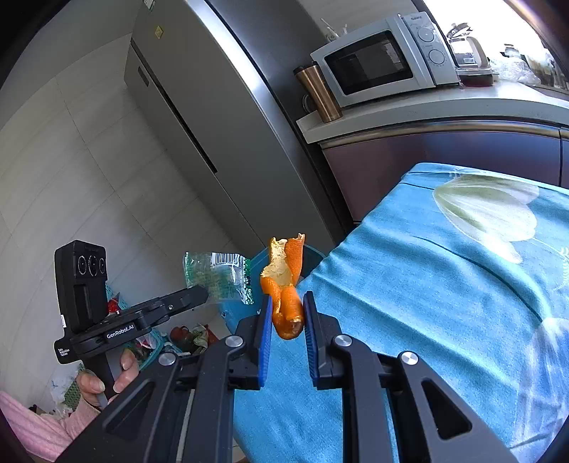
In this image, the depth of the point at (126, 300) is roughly 110.4 centimetres.
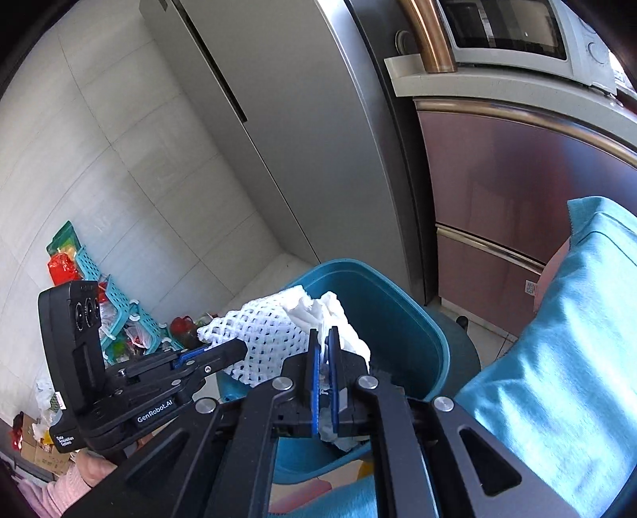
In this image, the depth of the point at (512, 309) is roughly 52.1 centimetres.
